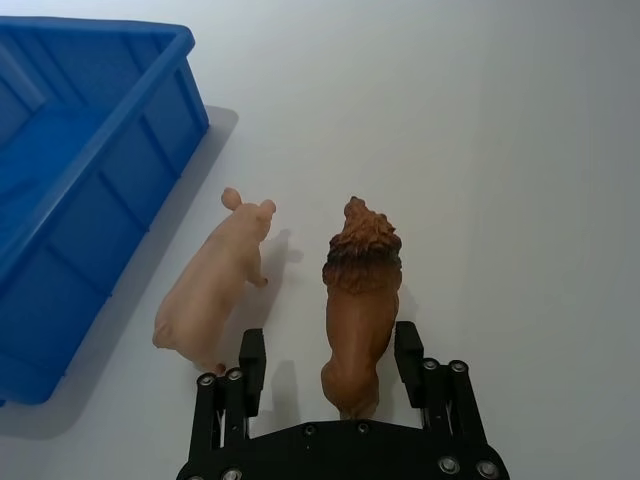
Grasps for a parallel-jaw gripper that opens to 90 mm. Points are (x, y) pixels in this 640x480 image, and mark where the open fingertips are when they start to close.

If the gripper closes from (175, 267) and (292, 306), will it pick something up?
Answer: Yes

